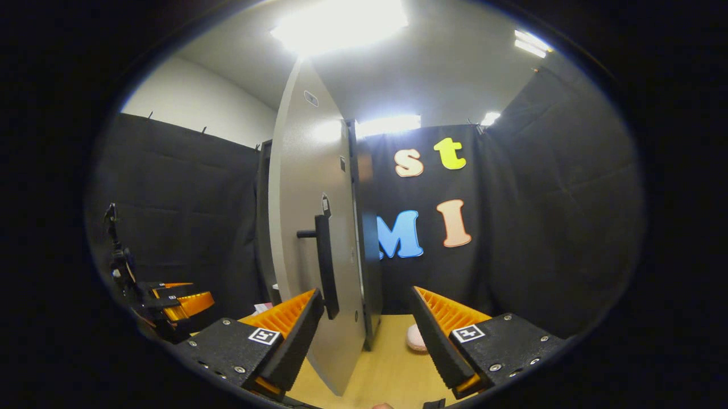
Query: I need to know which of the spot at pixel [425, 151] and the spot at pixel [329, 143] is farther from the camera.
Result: The spot at pixel [425, 151].
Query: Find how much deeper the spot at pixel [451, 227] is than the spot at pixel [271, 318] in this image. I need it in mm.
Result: Approx. 784 mm.
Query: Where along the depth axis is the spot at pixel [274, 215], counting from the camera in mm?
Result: Approx. 155 mm.
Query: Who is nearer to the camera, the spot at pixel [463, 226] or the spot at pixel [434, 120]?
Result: The spot at pixel [463, 226].
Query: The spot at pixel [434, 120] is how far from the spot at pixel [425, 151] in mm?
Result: Approx. 1557 mm.
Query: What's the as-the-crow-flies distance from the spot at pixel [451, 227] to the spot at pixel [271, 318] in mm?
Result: Approx. 939 mm.
